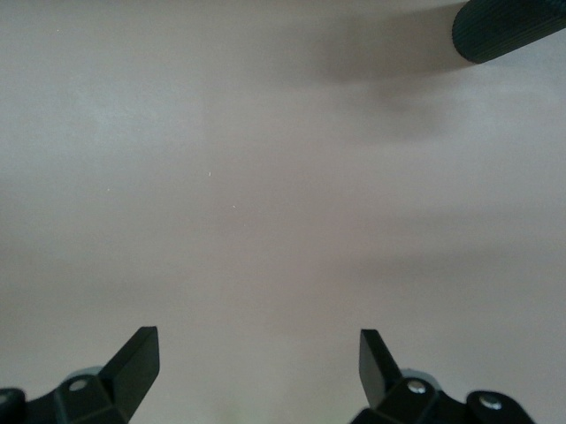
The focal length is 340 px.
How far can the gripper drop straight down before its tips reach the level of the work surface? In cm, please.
42.8 centimetres.
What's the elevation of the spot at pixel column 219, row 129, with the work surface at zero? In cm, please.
0.0 centimetres.
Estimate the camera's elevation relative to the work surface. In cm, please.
57.8 centimetres.
